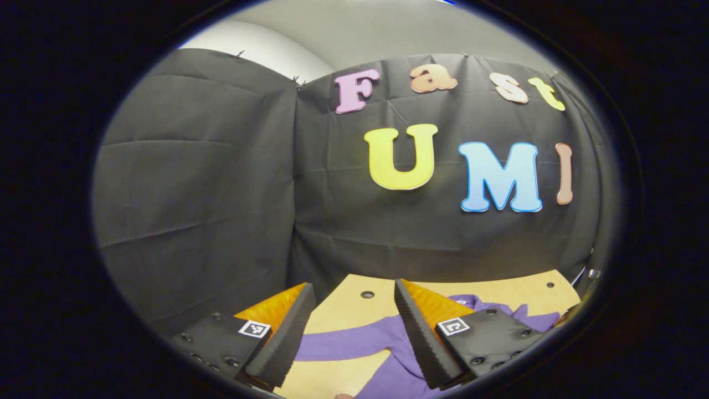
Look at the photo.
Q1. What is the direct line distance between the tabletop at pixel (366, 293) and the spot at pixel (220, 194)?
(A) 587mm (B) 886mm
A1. (B) 886mm

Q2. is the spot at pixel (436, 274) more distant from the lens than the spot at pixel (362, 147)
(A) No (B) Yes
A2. (A) No

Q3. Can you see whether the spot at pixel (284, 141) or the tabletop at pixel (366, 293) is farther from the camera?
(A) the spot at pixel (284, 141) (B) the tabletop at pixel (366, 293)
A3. (A) the spot at pixel (284, 141)

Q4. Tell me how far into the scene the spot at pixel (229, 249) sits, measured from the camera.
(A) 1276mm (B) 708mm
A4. (B) 708mm

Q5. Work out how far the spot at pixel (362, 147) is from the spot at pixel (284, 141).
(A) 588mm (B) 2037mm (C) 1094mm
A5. (A) 588mm

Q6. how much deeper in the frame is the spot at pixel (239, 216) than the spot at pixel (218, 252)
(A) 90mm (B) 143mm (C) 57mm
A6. (B) 143mm

